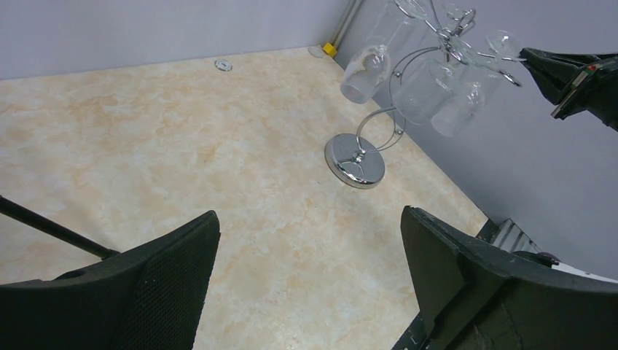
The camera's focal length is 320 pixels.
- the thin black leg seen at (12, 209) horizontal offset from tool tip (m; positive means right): -0.283
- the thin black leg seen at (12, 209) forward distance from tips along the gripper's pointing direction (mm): 82
